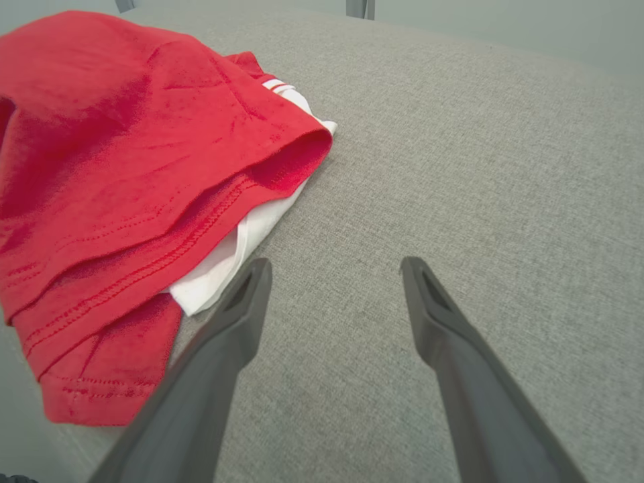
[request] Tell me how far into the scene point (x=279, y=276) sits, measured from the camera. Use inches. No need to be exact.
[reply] 6 inches
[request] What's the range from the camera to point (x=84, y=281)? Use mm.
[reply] 154 millimetres
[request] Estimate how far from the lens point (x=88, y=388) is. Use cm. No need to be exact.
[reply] 14 centimetres
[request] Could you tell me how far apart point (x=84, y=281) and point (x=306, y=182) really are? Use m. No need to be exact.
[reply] 0.12 metres
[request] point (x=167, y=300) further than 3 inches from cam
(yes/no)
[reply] yes
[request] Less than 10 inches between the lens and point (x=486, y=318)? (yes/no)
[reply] yes
